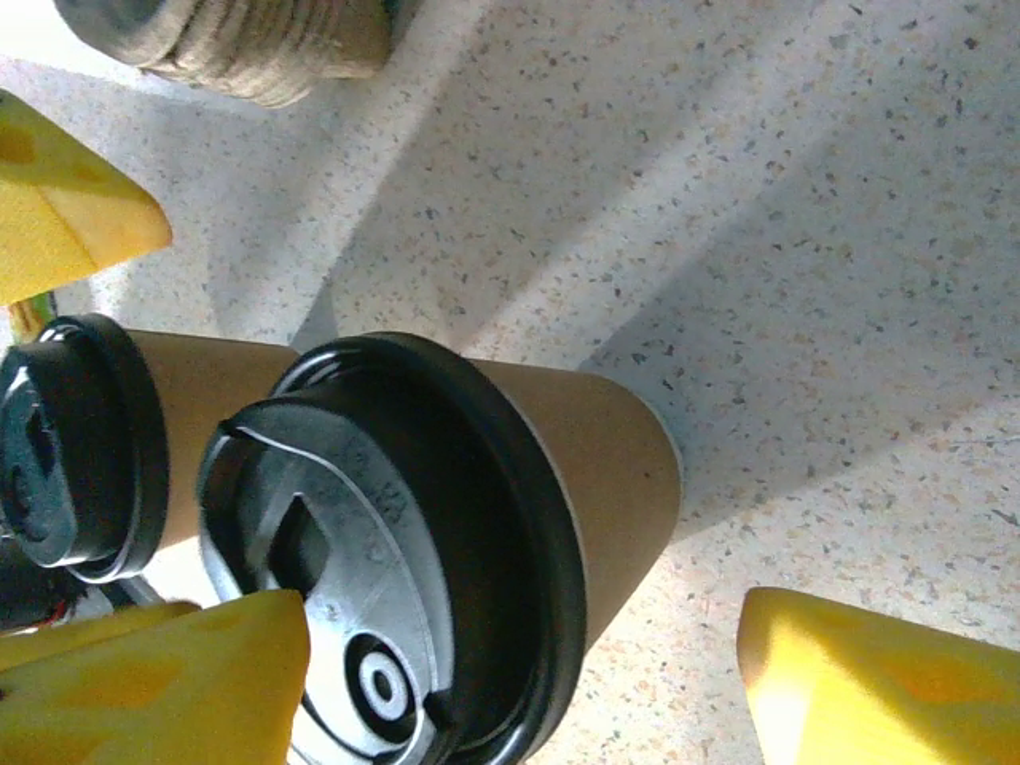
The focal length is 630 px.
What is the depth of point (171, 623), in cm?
7.8
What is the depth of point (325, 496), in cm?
10.6
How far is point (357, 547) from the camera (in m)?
0.103
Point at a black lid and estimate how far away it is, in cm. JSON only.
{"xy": [83, 437], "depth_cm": 17.7}
